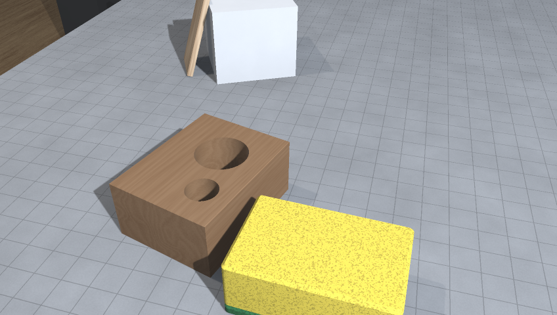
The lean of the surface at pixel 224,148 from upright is 0 deg.
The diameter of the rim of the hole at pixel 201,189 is 2.1cm.
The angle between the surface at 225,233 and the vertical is 0 deg.
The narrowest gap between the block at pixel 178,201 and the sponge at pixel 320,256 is 0.9cm.
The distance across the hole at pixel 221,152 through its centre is 3.7cm.
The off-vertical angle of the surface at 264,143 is 90 deg.
